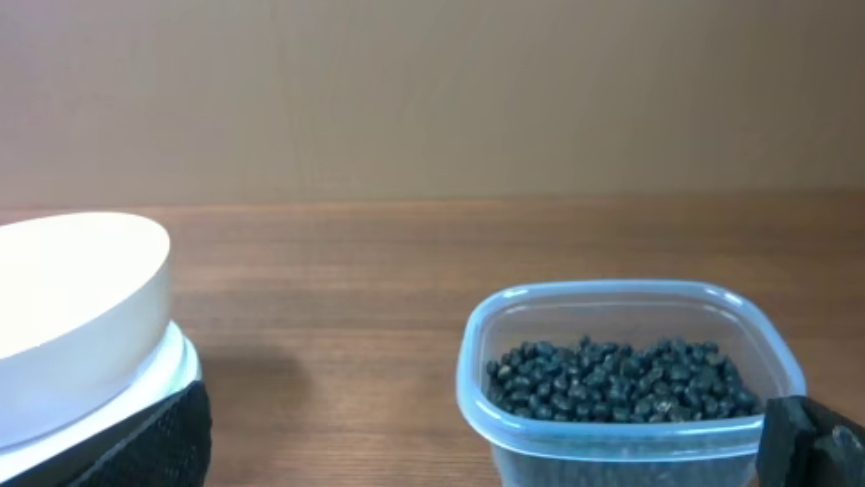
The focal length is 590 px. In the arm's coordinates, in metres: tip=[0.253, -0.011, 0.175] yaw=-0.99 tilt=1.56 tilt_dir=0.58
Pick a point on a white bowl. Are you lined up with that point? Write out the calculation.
White bowl: pixel (45, 287)
Spot straight below the gripper: below the picture
Offset right in the picture ≈ -0.301 m
Offset up in the picture ≈ 0.252 m
Picture right, in the arm's axes = (cos(yaw), sin(yaw)) = (cos(-0.99), sin(-0.99)) = (0.549, -0.836)
Picture up, in the arm's axes = (-sin(yaw), cos(yaw)) = (0.836, 0.549)
Move = offset right × picture right + offset up × picture up = -0.301 × (0.549, -0.836) + 0.252 × (0.836, 0.549) = (0.045, 0.390) m
New position = tip + move = (0.253, -0.011) + (0.045, 0.390) = (0.298, 0.379) m
Distance to move = √(0.045² + 0.390²) = 0.393 m
Lined up (within 0.02 m)? 0.393 ≥ 0.02, so no
